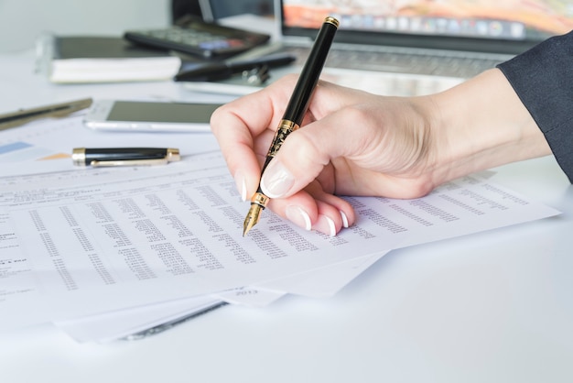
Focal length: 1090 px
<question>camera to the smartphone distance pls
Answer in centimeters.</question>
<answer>Somewhere near 89.0 centimeters.</answer>
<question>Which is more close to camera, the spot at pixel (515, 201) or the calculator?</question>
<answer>The spot at pixel (515, 201), by the look of it.</answer>
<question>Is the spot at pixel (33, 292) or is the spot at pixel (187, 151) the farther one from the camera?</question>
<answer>The spot at pixel (187, 151) is farther.</answer>
